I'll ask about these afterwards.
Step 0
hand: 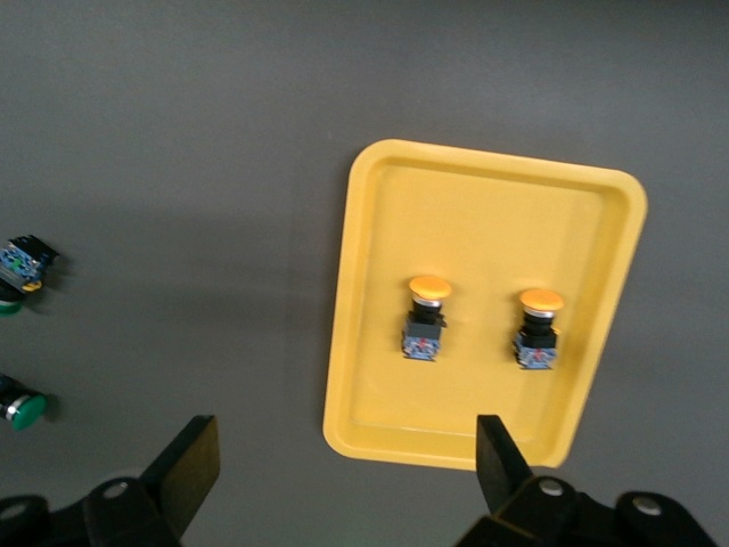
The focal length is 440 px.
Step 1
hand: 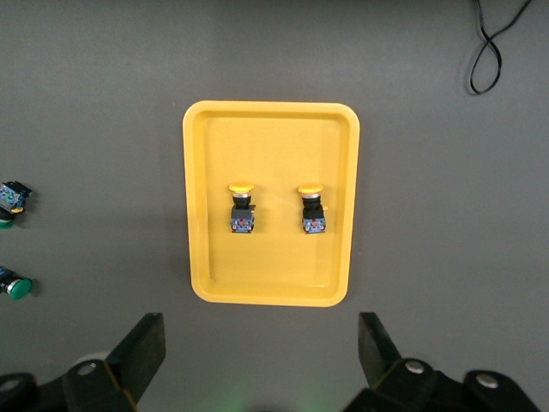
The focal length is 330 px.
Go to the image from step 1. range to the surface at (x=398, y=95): 50.1 cm
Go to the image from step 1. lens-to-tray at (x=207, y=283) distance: 58.3 cm
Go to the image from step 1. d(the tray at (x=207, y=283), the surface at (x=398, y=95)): 43.9 cm
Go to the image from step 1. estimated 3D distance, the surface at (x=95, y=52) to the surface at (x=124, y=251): 33.2 cm
